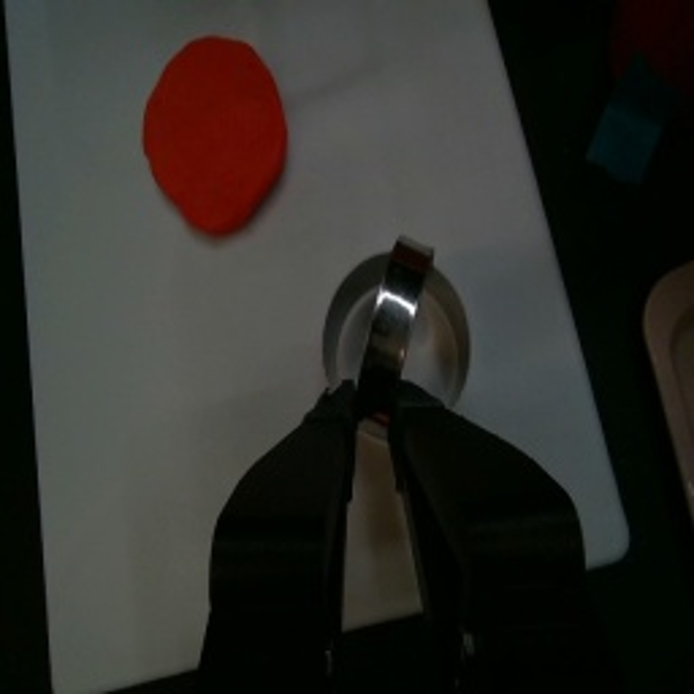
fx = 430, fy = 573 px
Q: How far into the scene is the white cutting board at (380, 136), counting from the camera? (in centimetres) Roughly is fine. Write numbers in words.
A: twenty-two centimetres
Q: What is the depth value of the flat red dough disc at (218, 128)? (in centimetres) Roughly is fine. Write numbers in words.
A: twenty-two centimetres
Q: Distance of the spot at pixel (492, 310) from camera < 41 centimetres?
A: yes
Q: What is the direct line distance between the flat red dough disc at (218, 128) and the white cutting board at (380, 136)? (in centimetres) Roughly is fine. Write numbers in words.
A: eight centimetres
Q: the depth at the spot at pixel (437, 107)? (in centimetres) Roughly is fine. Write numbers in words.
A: twenty-one centimetres
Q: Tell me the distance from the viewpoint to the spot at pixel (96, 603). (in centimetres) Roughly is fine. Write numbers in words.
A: twenty-one centimetres
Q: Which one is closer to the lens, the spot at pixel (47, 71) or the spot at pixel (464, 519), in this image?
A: the spot at pixel (464, 519)
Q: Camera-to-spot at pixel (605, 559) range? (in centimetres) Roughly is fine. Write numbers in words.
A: seventeen centimetres
